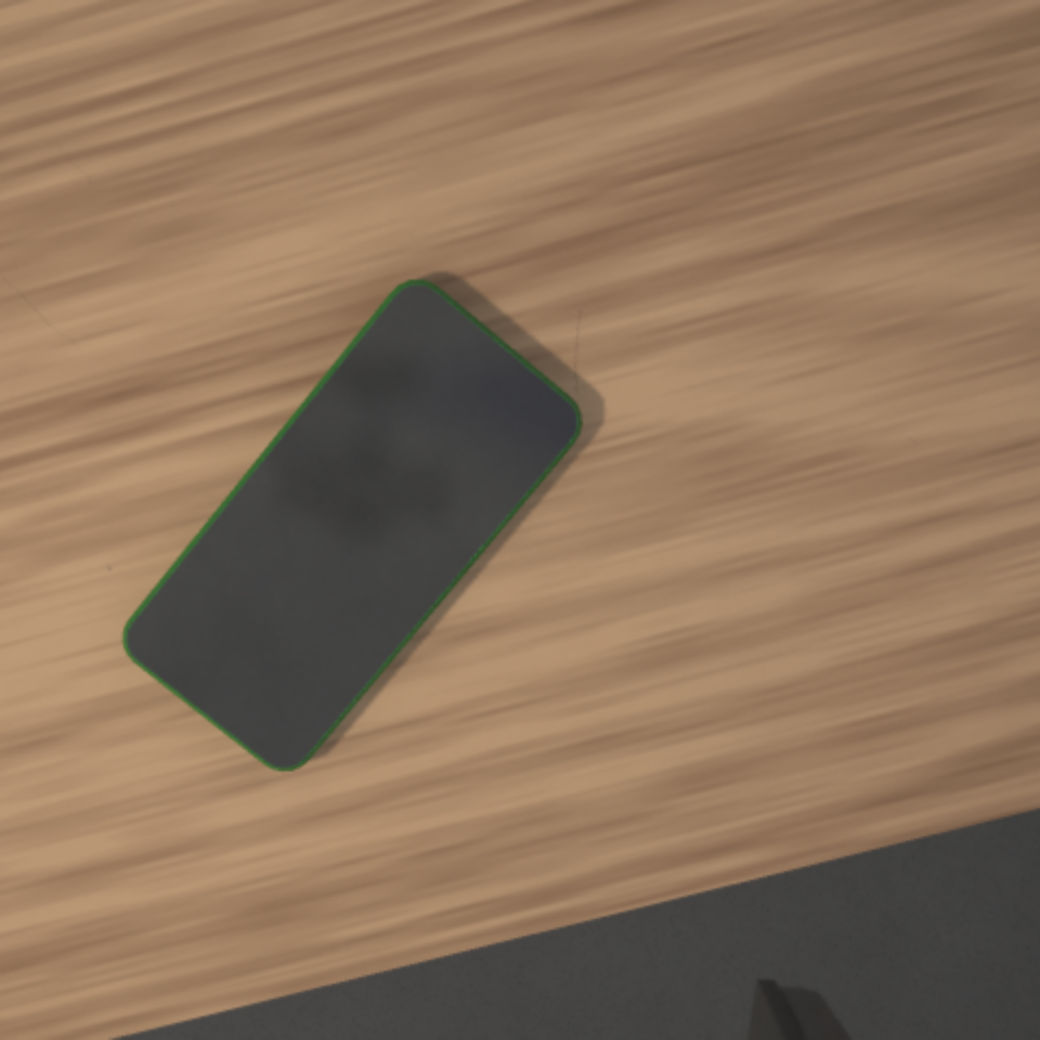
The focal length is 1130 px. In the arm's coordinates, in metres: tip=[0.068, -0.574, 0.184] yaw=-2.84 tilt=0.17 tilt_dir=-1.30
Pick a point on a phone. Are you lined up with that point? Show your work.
Phone: at (352, 525)
Spot straight below the gripper: (345, 538)
Gap right in the picture ≈ 0.002 m
Gap up in the picture ≈ 0.004 m
Picture right, in the arm's axes = (cos(yaw), sin(yaw)) = (cos(-2.84), sin(-2.84)) = (-0.955, -0.297)
Picture up, in the arm's axes = (-sin(yaw), cos(yaw)) = (0.297, -0.955)
Move = gap right × picture right + gap up × picture up = 0.002 × (-0.955, -0.297) + 0.004 × (0.297, -0.955) = (-0.001, -0.004) m
Goal = tip + move = (0.068, -0.574) + (-0.001, -0.004) = (0.067, -0.578) m
Length of the move = √((-0.001)² + (-0.004)²) = 0.004 m
Lined up (within 0.02 m)? 0.004 < 0.02, so yes
